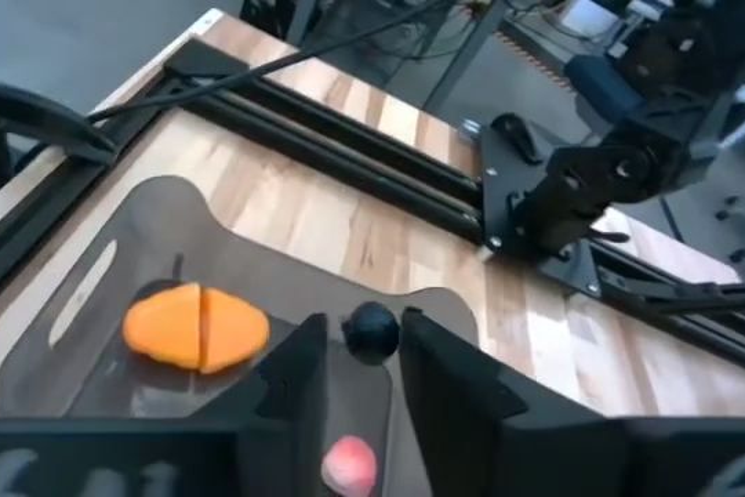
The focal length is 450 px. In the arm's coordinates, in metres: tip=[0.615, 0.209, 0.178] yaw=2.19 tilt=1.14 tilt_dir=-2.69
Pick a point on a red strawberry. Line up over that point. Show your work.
Red strawberry: at (351, 461)
Going straight down, the gripper lands at: (362, 330)
Offset right in the image ~ 0.051 m (as if seen from straight overhead; perspective puts the point's pixel left of the landing spot)
Offset up in the image ~ 0.016 m (as if seen from straight overhead; perspective puts the point's pixel below the landing spot)
Image right, in the arm's axes = (cos(yaw), sin(yaw)) = (cos(2.19), sin(2.19)) = (-0.580, 0.814)
Image up, in the arm's axes = (-sin(yaw), cos(yaw)) = (-0.814, -0.580)
Move = offset right * image right + offset up * image up = 0.051 * (-0.580, 0.814) + 0.016 * (-0.814, -0.580) = (-0.043, 0.032) m
New position = tip + move = (0.615, 0.209) + (-0.043, 0.032) = (0.572, 0.241) m
Length of the move = sqrt((-0.043)**2 + 0.032**2) = 0.054 m
Lined up already (within 0.02 m)? 0.054 >= 0.02, so no
